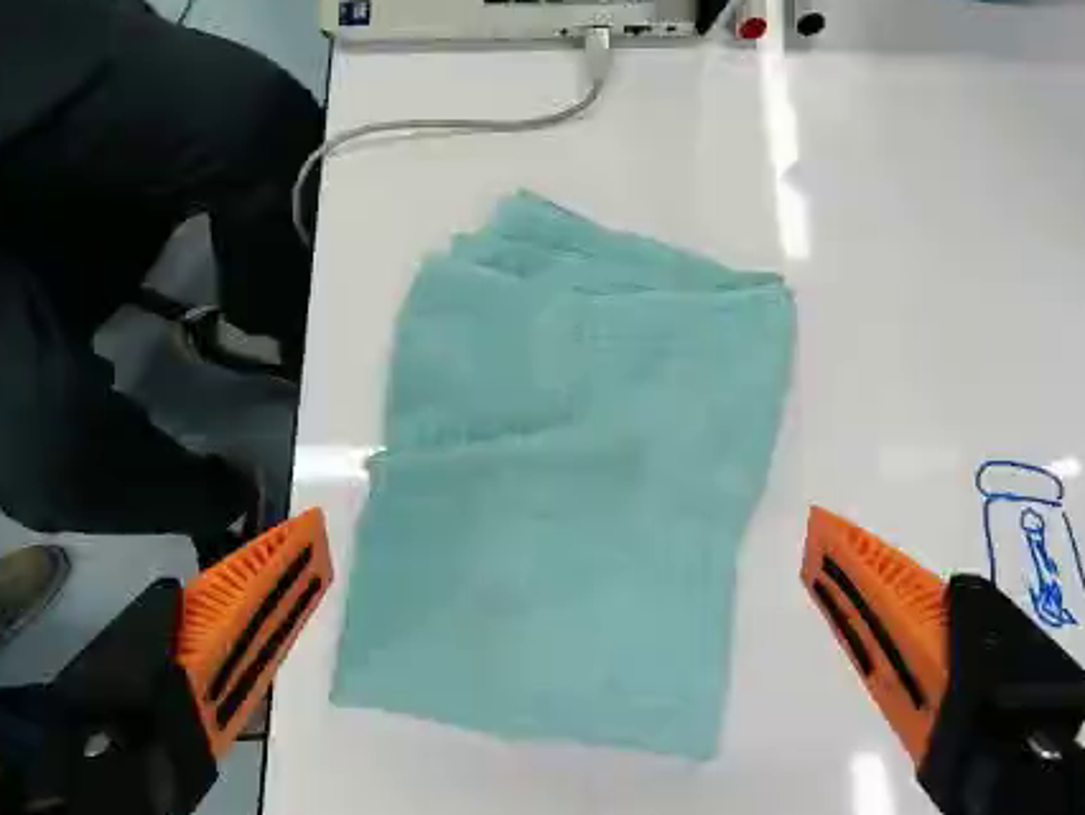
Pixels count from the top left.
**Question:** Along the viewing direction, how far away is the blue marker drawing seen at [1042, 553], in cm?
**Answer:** 29.0 cm

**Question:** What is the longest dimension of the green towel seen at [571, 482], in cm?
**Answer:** 24.0 cm

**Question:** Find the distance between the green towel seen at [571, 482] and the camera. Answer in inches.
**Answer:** 10.4 in

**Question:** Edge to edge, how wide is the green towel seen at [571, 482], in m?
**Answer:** 0.167 m

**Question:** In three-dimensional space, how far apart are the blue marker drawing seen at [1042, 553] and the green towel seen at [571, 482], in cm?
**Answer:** 23.2 cm

